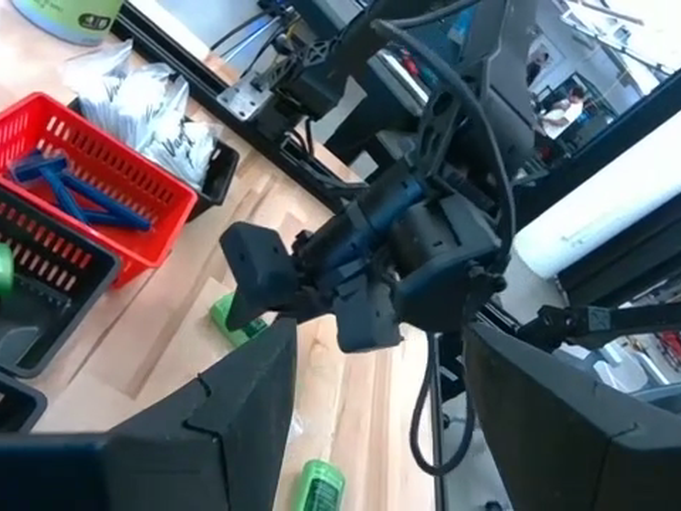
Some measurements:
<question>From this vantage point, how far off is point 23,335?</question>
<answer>30.7 cm</answer>
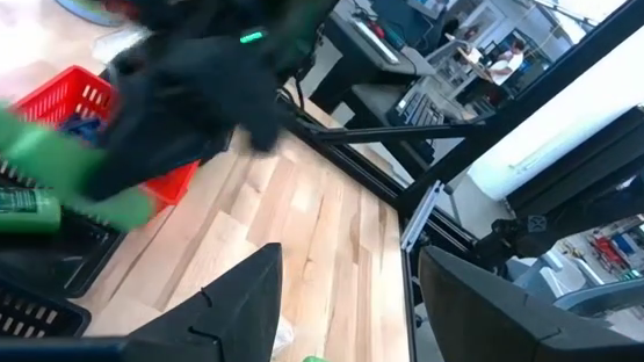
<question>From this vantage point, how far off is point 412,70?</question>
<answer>110.6 cm</answer>
